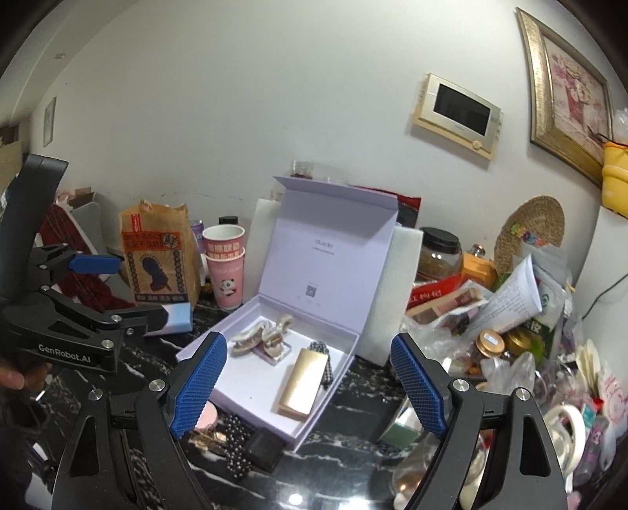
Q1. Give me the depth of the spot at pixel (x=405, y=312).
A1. 0.400 m.

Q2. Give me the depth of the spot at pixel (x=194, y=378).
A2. 0.077 m.

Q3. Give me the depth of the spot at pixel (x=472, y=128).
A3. 0.425 m.

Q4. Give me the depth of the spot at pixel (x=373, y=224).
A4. 0.399 m.

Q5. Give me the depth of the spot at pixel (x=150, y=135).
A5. 0.660 m.

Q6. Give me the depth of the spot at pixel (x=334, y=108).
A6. 0.521 m.

